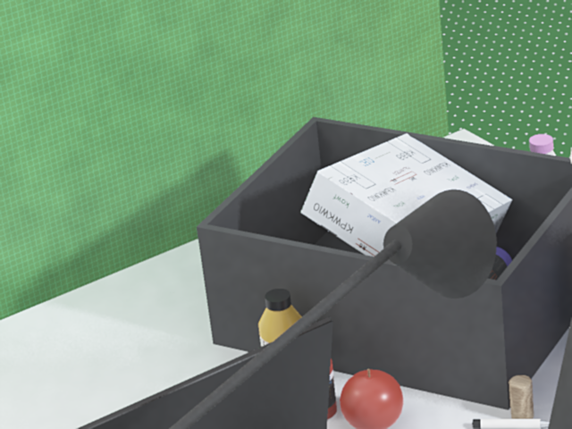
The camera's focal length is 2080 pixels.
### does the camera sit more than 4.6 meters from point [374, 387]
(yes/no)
no

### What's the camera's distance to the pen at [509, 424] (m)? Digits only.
2.37

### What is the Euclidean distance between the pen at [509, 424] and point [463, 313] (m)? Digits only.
0.14

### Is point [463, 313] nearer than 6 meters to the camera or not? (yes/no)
yes

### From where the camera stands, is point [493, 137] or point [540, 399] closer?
point [540, 399]

